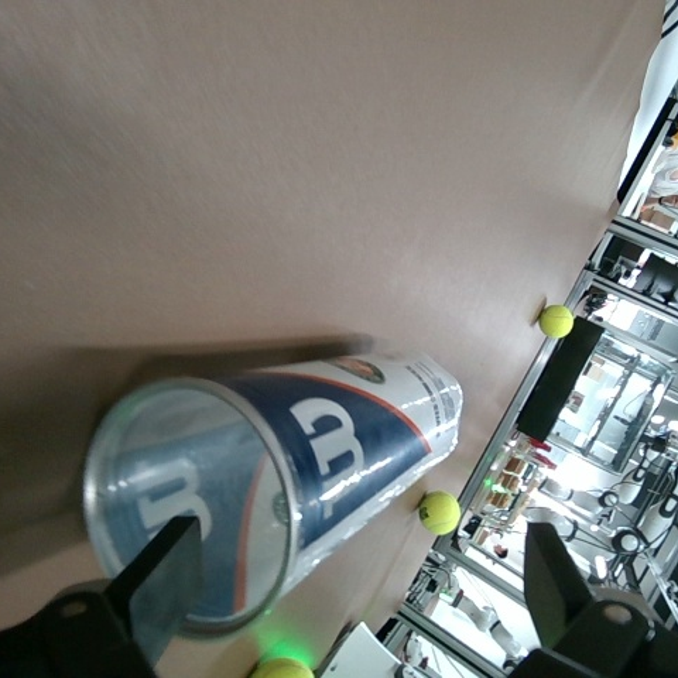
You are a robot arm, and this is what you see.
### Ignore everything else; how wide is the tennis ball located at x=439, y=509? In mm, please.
66 millimetres.

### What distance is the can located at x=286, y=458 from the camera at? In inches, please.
6.2 inches.

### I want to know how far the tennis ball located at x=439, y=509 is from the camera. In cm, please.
86.5 centimetres.

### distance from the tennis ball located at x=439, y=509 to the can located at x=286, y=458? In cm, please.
74.8 centimetres.

